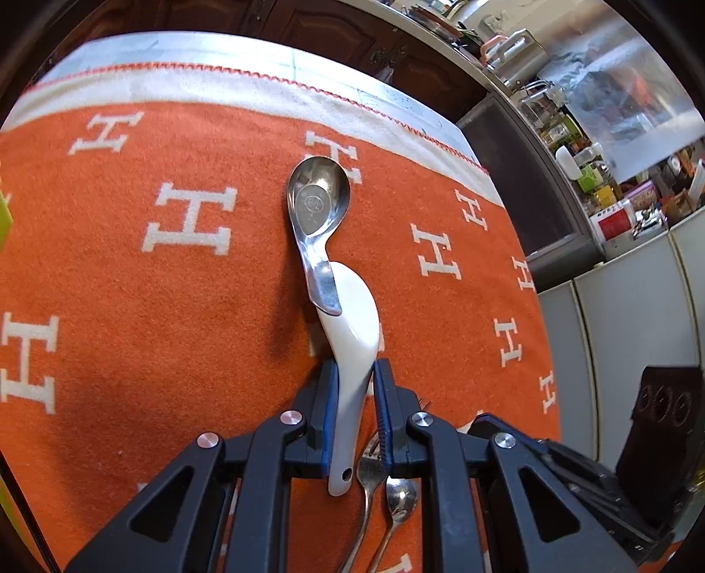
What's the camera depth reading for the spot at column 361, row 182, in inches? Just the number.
7.4
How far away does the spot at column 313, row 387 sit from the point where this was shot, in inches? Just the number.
3.9
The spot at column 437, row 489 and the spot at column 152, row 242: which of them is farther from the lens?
spot at column 152, row 242
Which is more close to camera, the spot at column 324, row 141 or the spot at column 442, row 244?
spot at column 324, row 141
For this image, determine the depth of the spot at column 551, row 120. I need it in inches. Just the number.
23.9
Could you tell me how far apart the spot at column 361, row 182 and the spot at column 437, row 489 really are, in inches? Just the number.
7.5
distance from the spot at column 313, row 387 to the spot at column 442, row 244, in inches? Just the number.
6.5
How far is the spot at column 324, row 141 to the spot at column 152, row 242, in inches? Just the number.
5.8
